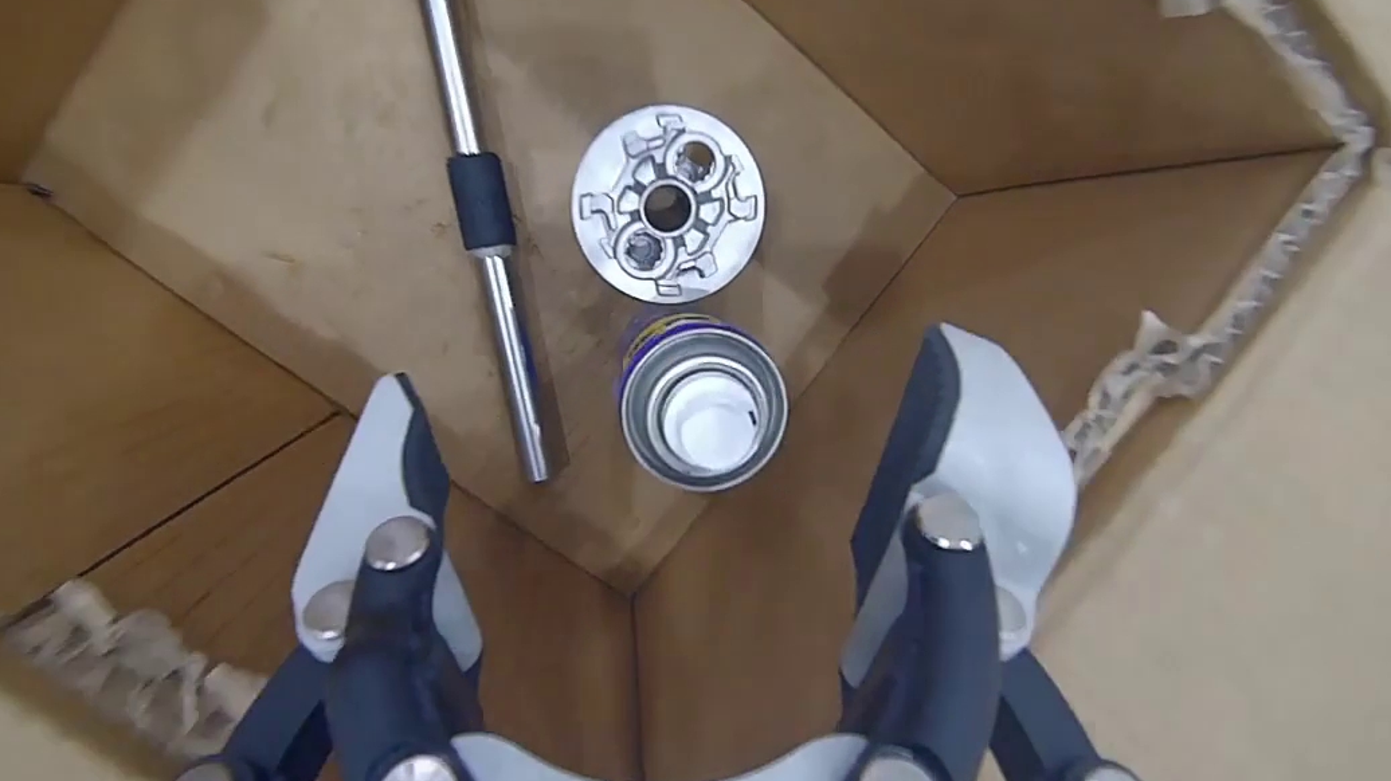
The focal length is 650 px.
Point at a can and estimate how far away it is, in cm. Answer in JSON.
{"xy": [700, 391], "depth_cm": 17.2}
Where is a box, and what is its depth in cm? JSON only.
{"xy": [1064, 75], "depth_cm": 15.7}
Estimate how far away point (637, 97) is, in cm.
24.4
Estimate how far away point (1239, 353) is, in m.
0.121
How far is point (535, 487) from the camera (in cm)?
27.1
